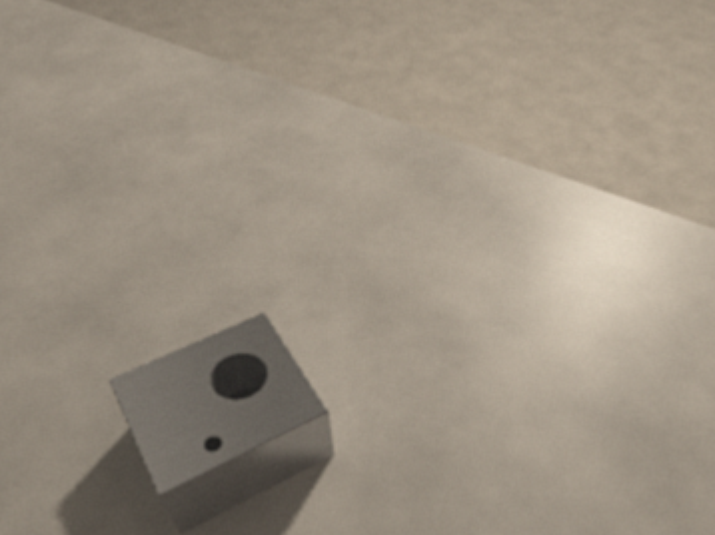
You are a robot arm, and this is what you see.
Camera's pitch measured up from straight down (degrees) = 44
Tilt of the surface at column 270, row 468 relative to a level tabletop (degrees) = 90
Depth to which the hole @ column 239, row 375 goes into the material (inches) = 1.1
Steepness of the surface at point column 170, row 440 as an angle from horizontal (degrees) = 0
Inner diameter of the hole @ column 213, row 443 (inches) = 0.3
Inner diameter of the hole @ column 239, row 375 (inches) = 1.0
